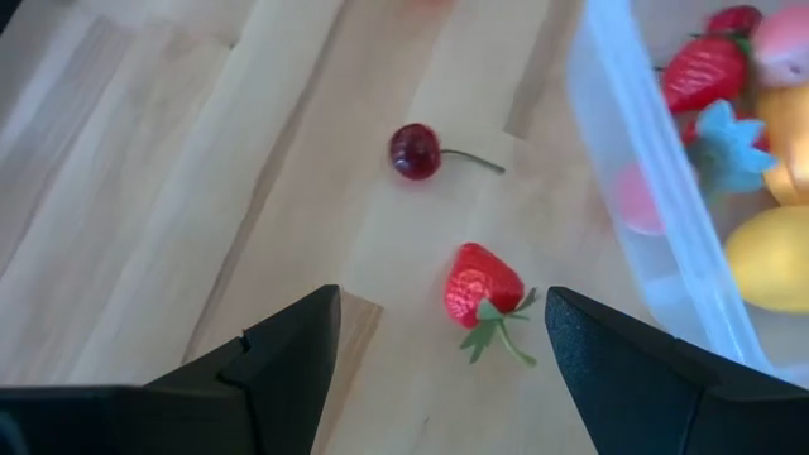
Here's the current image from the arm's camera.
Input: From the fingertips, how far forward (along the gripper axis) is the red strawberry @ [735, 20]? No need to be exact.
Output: About 11 centimetres
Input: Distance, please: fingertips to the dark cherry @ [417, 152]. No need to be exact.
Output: About 10 centimetres
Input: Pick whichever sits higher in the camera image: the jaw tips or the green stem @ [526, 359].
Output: The jaw tips
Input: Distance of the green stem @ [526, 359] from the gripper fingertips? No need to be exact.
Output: About 11 centimetres
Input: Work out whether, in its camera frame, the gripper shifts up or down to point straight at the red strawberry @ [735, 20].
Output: Up
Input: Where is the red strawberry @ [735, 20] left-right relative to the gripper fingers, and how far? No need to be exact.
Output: Right by 14 centimetres
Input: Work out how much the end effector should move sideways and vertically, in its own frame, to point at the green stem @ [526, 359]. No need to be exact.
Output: Right by 5 centimetres / down by 7 centimetres
